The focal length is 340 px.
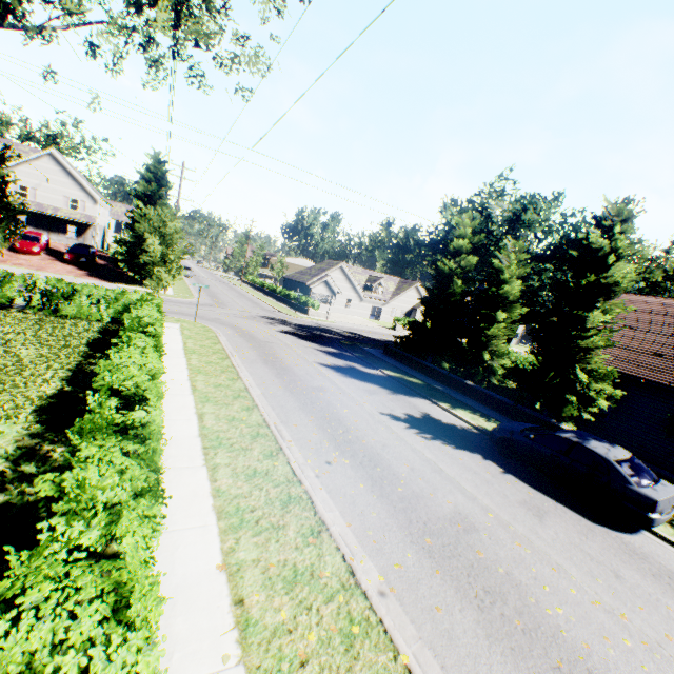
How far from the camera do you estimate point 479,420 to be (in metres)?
14.9

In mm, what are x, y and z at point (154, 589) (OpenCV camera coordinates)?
(-1610, 2222, 2969)

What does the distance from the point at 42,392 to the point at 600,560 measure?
1408 cm

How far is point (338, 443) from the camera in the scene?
9.97 metres

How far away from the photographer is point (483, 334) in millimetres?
19781

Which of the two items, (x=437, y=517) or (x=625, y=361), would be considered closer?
(x=437, y=517)

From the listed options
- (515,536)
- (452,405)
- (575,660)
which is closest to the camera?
(575,660)

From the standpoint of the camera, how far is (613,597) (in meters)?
6.37

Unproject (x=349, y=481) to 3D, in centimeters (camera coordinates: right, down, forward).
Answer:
(29, 351, 818)

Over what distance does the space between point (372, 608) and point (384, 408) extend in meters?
9.22

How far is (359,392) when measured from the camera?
50.3 feet

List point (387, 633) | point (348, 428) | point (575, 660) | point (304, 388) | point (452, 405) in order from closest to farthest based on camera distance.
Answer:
point (387, 633), point (575, 660), point (348, 428), point (304, 388), point (452, 405)

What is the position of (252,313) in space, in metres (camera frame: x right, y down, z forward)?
(-7.99, -2.23, 31.77)

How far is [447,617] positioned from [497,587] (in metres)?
1.42

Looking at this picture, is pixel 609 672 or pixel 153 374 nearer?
pixel 609 672

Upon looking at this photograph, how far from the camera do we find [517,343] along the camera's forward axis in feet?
244

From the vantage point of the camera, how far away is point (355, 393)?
1503 cm

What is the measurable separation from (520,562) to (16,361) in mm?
14650

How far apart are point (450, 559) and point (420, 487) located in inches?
90.0

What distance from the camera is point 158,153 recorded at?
30.8 metres

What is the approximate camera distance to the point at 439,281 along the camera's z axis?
23016 mm

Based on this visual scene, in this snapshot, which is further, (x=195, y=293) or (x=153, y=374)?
(x=195, y=293)

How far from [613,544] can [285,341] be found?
59.7ft
